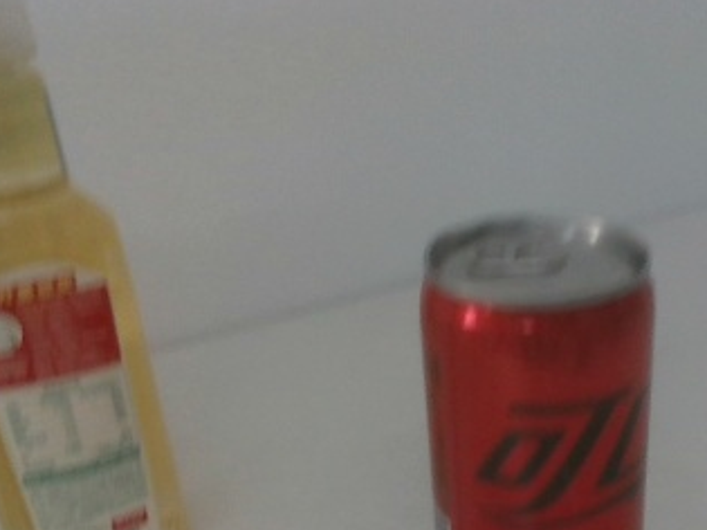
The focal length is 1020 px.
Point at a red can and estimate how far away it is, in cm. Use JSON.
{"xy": [533, 439], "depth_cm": 23.1}
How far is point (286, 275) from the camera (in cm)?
58.5
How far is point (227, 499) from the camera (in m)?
0.43
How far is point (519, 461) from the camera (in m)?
0.23
